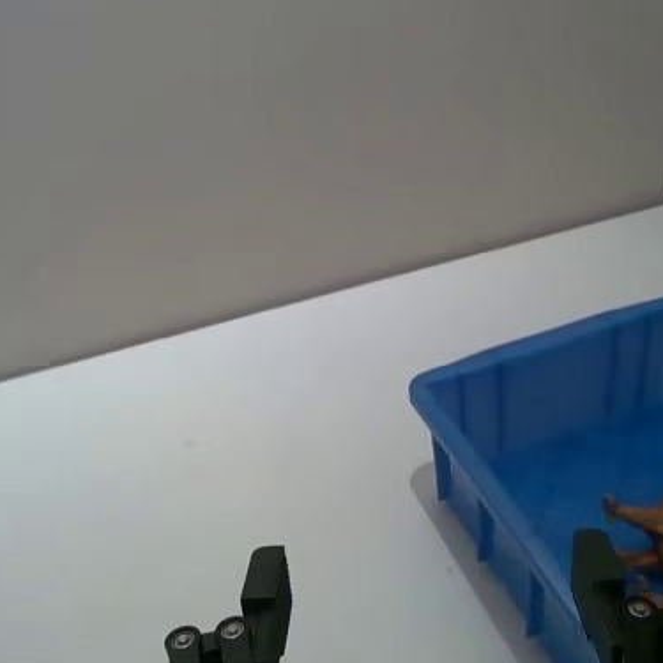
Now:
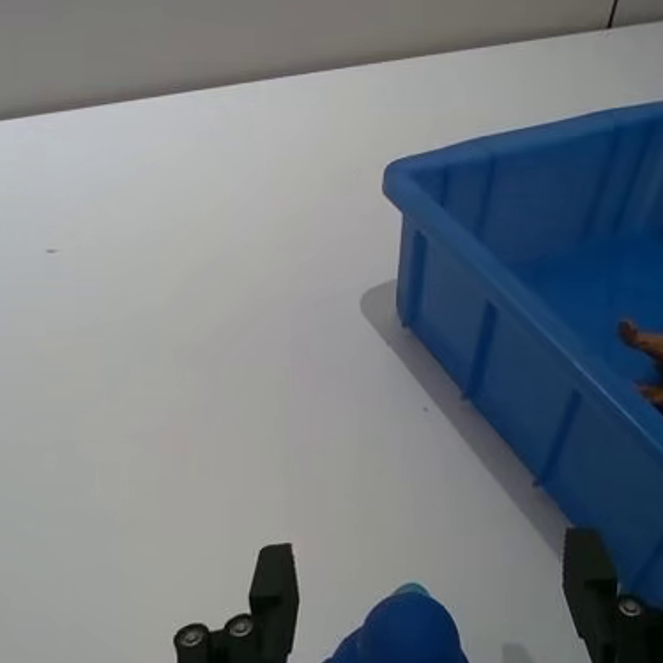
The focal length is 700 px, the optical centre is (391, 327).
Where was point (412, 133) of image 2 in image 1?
[474, 323]
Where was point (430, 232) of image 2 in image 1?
[438, 433]
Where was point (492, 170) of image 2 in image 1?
[500, 373]
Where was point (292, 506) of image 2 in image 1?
[336, 648]
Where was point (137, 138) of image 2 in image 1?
[256, 345]
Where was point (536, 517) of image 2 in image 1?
out of view
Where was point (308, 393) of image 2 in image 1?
[360, 556]
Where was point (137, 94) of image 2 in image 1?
[261, 306]
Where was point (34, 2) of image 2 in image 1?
[185, 254]
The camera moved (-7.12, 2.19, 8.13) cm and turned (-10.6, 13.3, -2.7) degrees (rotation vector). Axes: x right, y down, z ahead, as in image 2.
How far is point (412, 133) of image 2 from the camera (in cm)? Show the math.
Match in image 1: (474, 323)
Lens distortion: small
Corrected for the turn = (474, 323) rotated by (10.6, -13.3, 2.7) degrees = (314, 191)
Disparity in x = 314 - 412 = -98 px
Pixels from centre = 314 - 391 = -77 px
Depth = (focal length * move right - pixels from centre * move ahead) / disparity = (700 * (-7.12) - (-77) * 8.13) / (-98) = (-4984 - (-626.01)) / (-98) = -4357.99 / (-98) = 44.5 cm
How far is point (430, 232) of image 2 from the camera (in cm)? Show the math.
Match in image 1: (438, 433)
Lens distortion: small
Corrected for the turn = (438, 433) rotated by (10.6, -13.3, 2.7) degrees = (272, 301)
Disparity in x = 272 - 430 = -158 px
Pixels from centre = 272 - 391 = -119 px
Depth = (focal length * move right - pixels from centre * move ahead) / disparity = (700 * (-7.12) - (-119) * 8.13) / (-158) = (-4984 - (-967.47)) / (-158) = -4016.53 / (-158) = 25.4 cm
